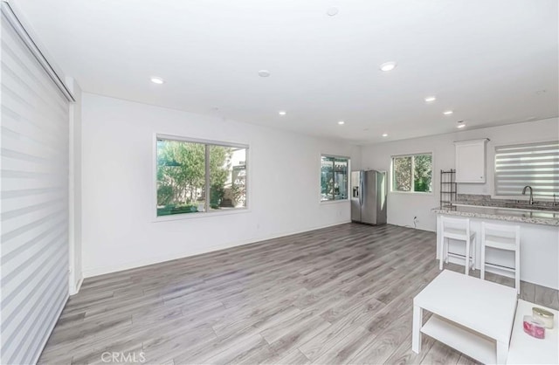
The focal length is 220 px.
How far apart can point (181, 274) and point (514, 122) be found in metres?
7.14

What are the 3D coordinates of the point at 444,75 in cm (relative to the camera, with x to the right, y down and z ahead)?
(194, -126, 260)

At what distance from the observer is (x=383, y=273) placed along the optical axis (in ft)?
10.9

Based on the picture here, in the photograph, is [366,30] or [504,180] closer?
[366,30]

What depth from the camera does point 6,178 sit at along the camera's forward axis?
140cm

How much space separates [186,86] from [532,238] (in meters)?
5.28

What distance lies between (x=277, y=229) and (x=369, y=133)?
11.2ft

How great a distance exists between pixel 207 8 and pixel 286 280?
3110mm

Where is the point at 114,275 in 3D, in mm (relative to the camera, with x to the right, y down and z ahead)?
(-2406, 1359, 3219)

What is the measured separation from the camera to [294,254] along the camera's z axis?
13.7ft

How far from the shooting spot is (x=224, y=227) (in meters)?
4.50

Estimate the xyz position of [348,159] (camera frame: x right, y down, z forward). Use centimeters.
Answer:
(225, -76, 724)

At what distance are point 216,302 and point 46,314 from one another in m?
1.46

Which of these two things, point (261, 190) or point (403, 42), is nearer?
point (403, 42)

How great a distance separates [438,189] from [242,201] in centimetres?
522

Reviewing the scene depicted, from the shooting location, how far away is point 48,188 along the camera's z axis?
204 centimetres

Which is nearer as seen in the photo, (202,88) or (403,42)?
(403,42)

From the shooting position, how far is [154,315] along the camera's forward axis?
2303 mm

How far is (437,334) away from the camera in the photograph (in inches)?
70.8

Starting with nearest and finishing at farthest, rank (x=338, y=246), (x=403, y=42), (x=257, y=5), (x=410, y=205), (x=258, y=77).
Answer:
(x=257, y=5), (x=403, y=42), (x=258, y=77), (x=338, y=246), (x=410, y=205)

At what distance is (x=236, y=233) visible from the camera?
4676 mm

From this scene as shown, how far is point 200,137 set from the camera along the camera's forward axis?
417 cm

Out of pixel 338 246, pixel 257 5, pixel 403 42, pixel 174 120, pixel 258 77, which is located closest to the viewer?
pixel 257 5
